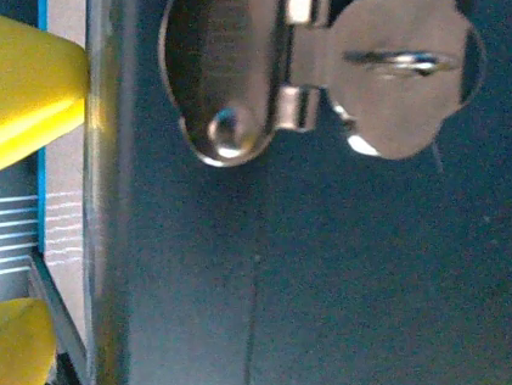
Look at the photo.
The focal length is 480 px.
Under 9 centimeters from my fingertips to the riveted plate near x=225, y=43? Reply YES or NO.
YES

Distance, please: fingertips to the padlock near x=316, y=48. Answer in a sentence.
Measured from the fingertips, the padlock near x=316, y=48 is 2.2 inches away.

